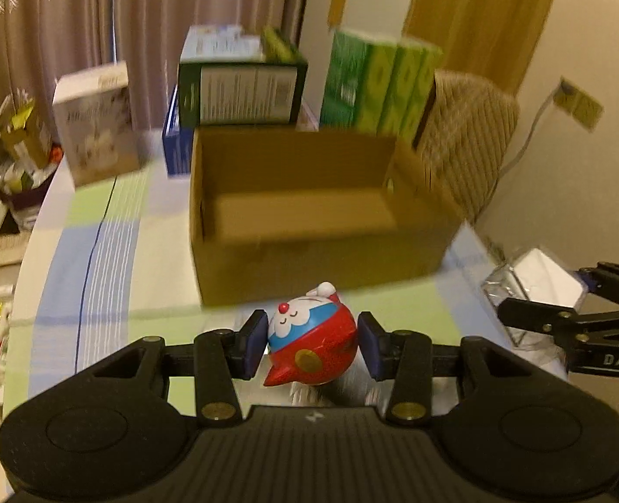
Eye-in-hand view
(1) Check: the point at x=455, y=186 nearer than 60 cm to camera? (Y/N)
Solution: N
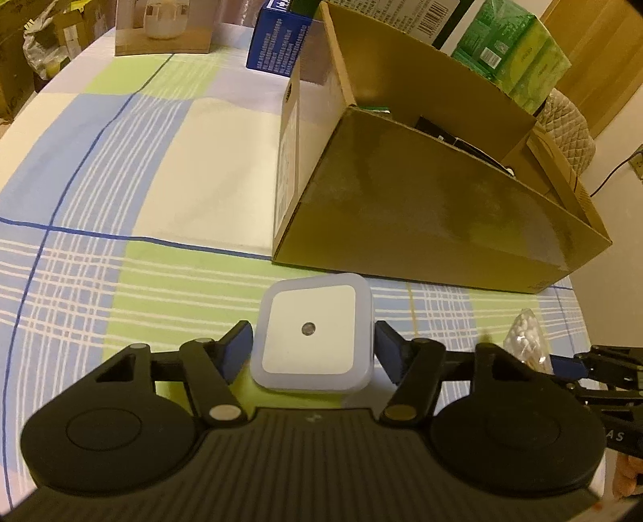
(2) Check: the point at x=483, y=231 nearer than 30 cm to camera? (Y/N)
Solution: Y
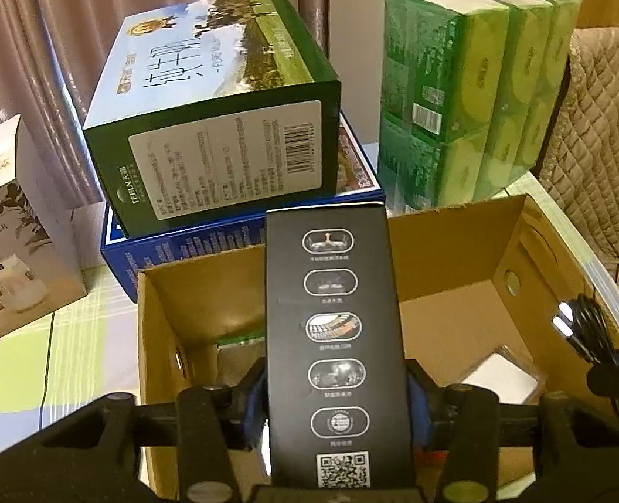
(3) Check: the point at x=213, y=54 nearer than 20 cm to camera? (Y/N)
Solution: N
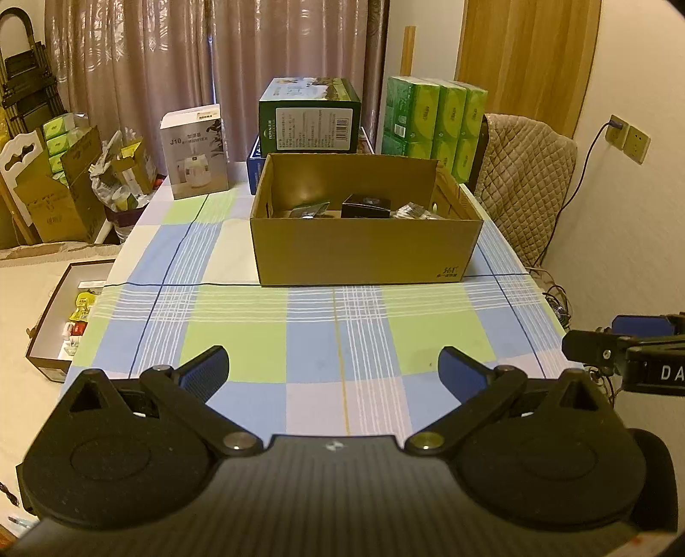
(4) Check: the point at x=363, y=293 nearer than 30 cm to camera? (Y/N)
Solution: N
